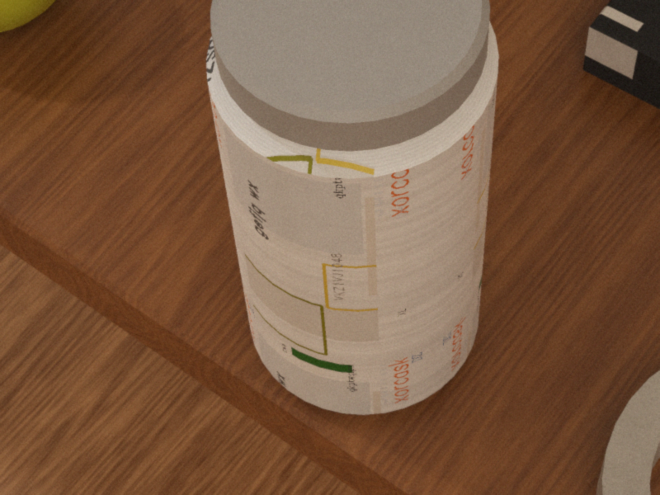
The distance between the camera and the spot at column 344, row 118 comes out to 35.8 centimetres.
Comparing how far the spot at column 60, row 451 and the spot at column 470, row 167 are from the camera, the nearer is the spot at column 470, row 167.
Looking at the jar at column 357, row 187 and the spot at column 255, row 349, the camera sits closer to the jar at column 357, row 187.
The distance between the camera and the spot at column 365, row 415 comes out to 48.6 centimetres.
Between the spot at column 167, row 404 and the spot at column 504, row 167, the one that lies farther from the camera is the spot at column 167, row 404.
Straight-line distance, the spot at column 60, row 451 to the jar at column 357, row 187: 107.0 centimetres.
